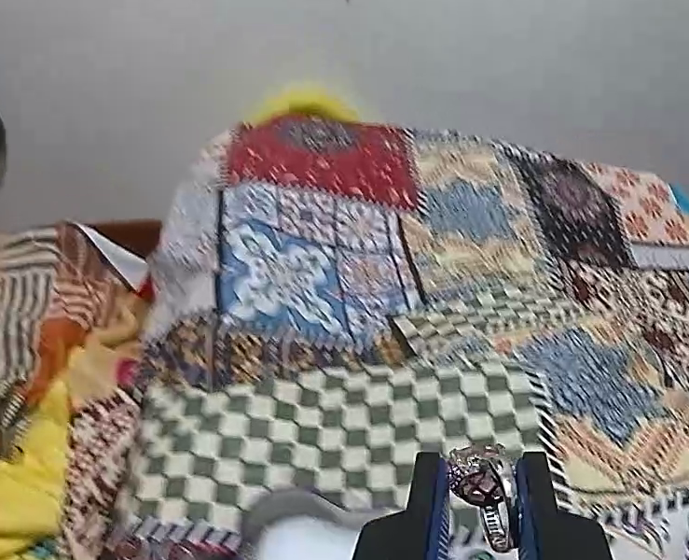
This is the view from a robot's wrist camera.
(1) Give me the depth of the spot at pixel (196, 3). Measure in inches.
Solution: Maybe 49.4 inches.
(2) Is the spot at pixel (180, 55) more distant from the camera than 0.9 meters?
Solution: Yes
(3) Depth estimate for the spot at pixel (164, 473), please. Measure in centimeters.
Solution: I'd estimate 29.8 centimeters.
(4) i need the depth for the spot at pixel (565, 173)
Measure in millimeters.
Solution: I'd estimate 778 millimeters.
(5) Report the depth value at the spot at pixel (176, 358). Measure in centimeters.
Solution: Close to 48.5 centimeters.
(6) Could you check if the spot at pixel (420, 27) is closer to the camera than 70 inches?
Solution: Yes
